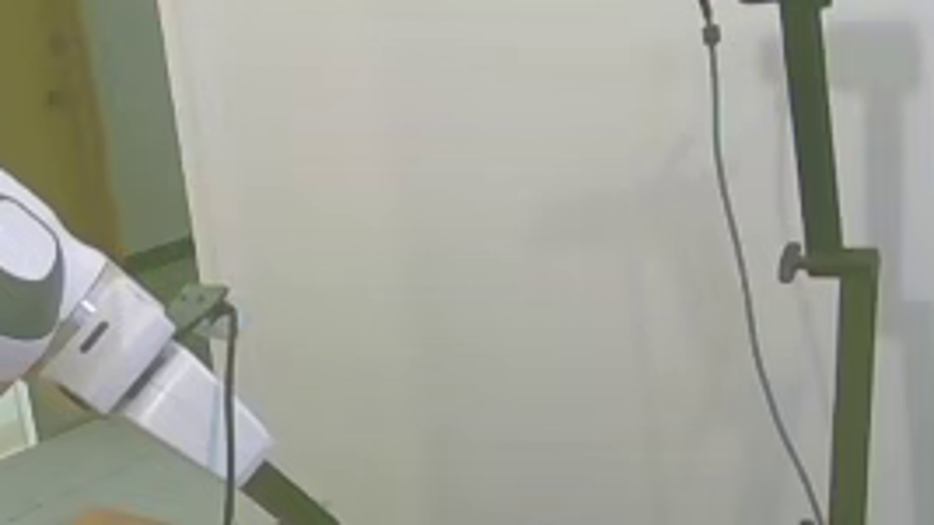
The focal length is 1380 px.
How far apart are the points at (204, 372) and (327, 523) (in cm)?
15.3
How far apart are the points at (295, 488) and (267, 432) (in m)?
0.091
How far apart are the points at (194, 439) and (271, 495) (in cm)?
10.2
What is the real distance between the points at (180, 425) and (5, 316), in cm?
11.5
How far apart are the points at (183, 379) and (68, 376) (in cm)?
7.2
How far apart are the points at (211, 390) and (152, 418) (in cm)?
3.5
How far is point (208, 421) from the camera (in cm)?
73.7
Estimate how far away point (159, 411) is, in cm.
73.5
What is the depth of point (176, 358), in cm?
74.3
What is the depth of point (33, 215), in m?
0.730
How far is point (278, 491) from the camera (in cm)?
82.3
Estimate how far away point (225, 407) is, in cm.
73.9
